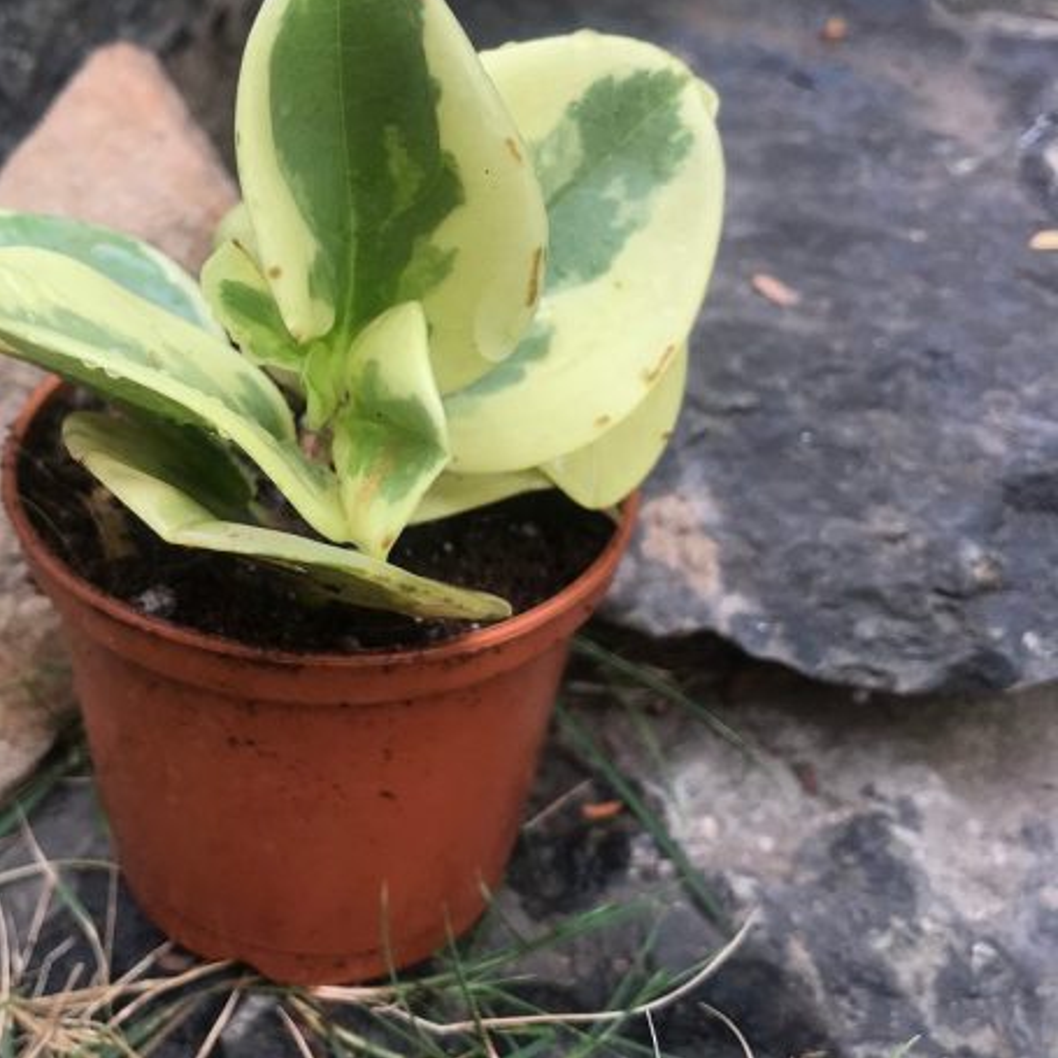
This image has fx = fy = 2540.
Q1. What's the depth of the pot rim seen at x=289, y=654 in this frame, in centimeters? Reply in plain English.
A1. Seen from the camera, the pot rim seen at x=289, y=654 lies at a depth of 35.0 centimeters.

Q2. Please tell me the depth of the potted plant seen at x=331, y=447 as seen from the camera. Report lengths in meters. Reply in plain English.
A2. The range from the camera to the potted plant seen at x=331, y=447 is 0.354 meters.

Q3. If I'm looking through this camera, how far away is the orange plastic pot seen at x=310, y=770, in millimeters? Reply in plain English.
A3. The camera sees the orange plastic pot seen at x=310, y=770 at a depth of 372 millimeters.

